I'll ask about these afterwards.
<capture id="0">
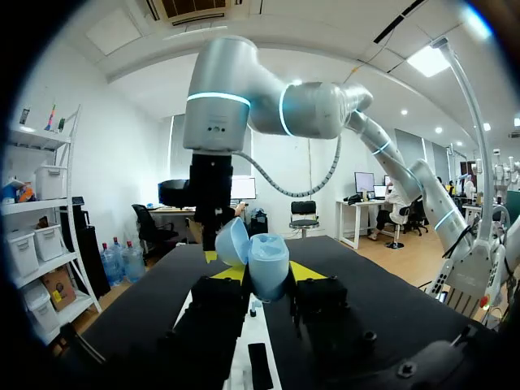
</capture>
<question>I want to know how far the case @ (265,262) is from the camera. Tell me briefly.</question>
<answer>0.09 m from the camera.</answer>
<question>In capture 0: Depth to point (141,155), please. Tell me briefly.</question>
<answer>Depth: 2.20 m.</answer>
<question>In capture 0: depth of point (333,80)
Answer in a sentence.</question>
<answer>Its depth is about 1.85 m.</answer>
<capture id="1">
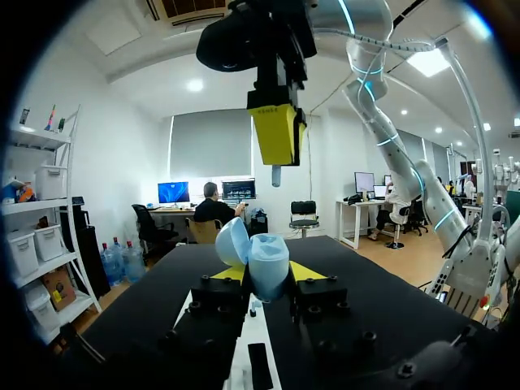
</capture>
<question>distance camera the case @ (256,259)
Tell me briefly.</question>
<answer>Roughly 0.09 m from the viewpoint.</answer>
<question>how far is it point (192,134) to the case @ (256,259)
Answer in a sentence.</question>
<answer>I'd say 3.23 m.</answer>
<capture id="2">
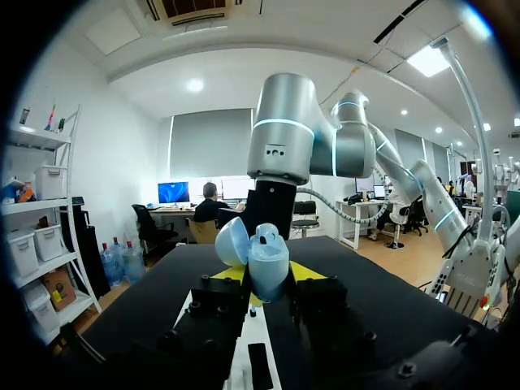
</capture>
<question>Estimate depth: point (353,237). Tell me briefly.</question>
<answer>About 2.77 m from the camera.</answer>
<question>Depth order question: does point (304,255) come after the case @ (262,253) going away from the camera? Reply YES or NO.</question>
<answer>YES</answer>
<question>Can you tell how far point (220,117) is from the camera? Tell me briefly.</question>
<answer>Roughly 2.79 m from the viewpoint.</answer>
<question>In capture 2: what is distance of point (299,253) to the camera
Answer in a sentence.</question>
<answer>Its depth is about 0.56 m.</answer>
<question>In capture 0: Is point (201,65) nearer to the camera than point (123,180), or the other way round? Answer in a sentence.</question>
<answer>I'd say point (201,65).</answer>
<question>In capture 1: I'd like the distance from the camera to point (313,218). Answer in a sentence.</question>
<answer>The depth is 2.27 m.</answer>
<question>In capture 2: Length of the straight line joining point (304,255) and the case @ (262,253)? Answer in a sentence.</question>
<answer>They're about 0.49 m apart.</answer>
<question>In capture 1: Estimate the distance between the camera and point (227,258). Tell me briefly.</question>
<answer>0.10 m from the camera.</answer>
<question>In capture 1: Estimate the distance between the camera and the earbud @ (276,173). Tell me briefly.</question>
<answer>Somewhere near 0.12 m.</answer>
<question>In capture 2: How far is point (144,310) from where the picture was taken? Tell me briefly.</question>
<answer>Looks like 0.22 m.</answer>
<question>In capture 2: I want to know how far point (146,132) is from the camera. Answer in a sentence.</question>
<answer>I'd estimate 2.26 m.</answer>
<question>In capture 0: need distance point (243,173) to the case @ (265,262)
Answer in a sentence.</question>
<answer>That's roughly 2.82 m.</answer>
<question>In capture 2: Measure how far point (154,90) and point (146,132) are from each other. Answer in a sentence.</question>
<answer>My estimate is 0.85 m.</answer>
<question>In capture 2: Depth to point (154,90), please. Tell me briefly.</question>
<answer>1.67 m, roughly.</answer>
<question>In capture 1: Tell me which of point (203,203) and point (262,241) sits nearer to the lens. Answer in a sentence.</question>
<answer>The nearer one is point (262,241).</answer>
